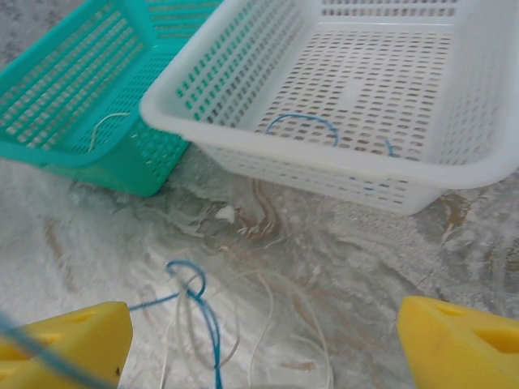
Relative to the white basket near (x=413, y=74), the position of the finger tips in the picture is lower.
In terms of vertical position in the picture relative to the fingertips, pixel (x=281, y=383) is further down.
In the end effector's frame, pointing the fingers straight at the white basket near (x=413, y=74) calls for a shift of 0.169m to the right and 0.044m up.
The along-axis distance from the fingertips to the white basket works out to 0.300m.
